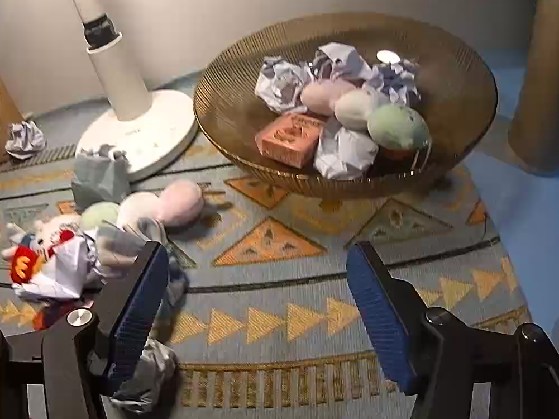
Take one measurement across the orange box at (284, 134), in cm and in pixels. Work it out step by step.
True span ≈ 5.2 cm
Opposite edges: (263, 128), (317, 145)
Apparent span = √((317 − 263)² + (145 − 128)²) = 57 px
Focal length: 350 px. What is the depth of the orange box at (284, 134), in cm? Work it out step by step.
Distance from the camera = focal length × true span / apparent span = 350 × 5.2 / 57 = 31.9 cm
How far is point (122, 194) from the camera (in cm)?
30.3
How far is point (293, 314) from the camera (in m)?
0.212
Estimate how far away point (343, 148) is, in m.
0.257
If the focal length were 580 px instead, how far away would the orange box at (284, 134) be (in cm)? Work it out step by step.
Distance from the camera = focal length × true span / apparent span = 580 × 5.2 / 57 = 52.9 cm
